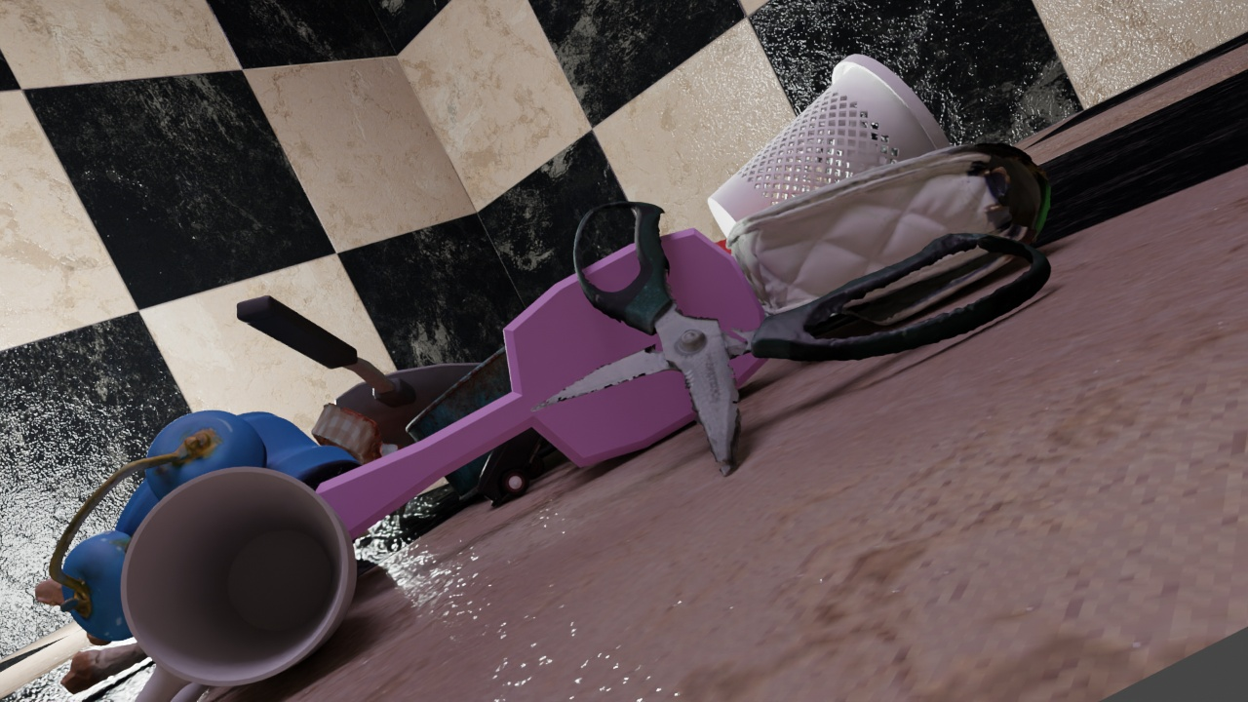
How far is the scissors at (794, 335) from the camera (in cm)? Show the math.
Opposite edges: (575, 234), (1050, 276)
Actual size parallel to the image plane ≈ 19.7 cm
Size in pixels = √((1050 − 575)² + (276 − 234)²) = 477 px
Focal length ≈ 890 px
Distance = focal length × actual size ÷ size in pixels = 890 × 19.7 ÷ 477 = 36.8 cm
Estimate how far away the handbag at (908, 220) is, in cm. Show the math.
Opposite edges: (753, 291), (1047, 179)
Actual size parallel to the image plane ≈ 17.5 cm
Size in pixels = √((1047 − 753)² + (291 − 179)²) = 315 px
Distance = focal length × actual size ÷ size in pixels = 890 × 17.5 ÷ 315 = 49.4 cm
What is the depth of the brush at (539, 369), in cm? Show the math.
Opposite edges: (342, 523), (744, 281)
Actual size parallel to the image plane ≈ 22.9 cm
Size in pixels = √((744 − 342)² + (523 − 281)²) = 469 px
Distance = focal length × actual size ÷ size in pixels = 890 × 22.9 ÷ 469 = 43.5 cm
